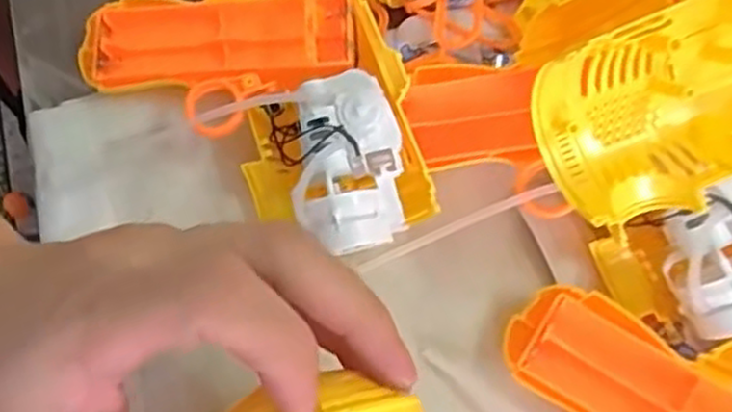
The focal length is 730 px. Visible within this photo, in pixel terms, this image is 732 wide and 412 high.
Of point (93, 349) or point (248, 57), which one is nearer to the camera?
point (93, 349)

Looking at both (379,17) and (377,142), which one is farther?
(379,17)

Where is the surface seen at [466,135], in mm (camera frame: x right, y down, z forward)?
(40, -29, 308)

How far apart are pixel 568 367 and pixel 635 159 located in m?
0.081

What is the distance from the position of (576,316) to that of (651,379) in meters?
0.032

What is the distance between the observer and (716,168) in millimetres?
262

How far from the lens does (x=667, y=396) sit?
0.282 meters

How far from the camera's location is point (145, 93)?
30.6cm

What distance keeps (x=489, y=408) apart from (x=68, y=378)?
0.171 meters

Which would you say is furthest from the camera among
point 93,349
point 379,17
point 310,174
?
point 379,17

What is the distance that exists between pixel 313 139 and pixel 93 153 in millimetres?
101

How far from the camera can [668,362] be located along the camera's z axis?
0.283 m

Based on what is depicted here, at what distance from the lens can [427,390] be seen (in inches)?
11.55

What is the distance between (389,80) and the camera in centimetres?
29.0

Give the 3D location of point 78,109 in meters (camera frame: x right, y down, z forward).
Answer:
(-0.125, -0.042, 0.305)

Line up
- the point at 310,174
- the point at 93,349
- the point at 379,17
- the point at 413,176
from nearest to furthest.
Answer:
the point at 93,349 → the point at 310,174 → the point at 413,176 → the point at 379,17

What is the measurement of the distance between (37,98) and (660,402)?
27.3 cm

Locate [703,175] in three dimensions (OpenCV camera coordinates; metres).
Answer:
(0.111, -0.011, 0.261)

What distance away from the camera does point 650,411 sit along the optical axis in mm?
281

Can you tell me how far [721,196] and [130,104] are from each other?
0.755ft

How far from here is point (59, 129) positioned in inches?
11.87

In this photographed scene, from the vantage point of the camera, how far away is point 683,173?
263mm

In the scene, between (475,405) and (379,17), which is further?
(379,17)
